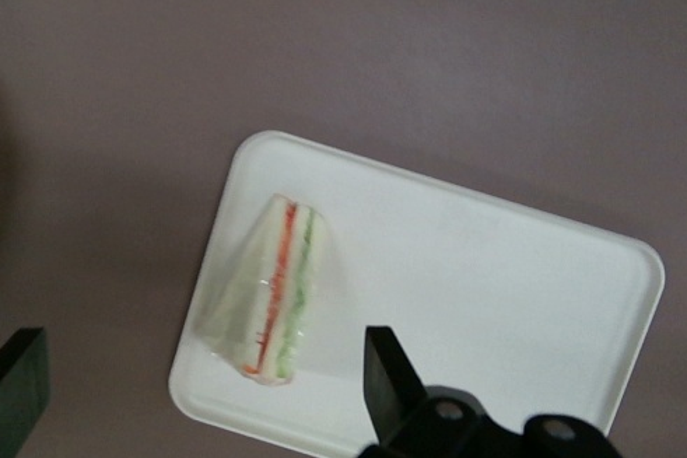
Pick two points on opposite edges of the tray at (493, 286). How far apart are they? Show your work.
Physical size ≈ 38.4 cm
Edges: (201, 265), (623, 393)
Size in pixels = √((623 - 201)² + (393 - 265)²) = 441 px
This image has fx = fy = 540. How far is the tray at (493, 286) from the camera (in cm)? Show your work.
Depth = focal length × physical size / size in pixels = 540 × 38.4 / 441 = 47.0 cm
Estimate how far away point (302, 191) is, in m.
0.47
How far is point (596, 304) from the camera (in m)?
0.47
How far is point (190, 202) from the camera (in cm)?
47.3
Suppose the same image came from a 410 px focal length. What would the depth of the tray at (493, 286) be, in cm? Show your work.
Depth = focal length × physical size / size in pixels = 410 × 38.4 / 441 = 35.7 cm
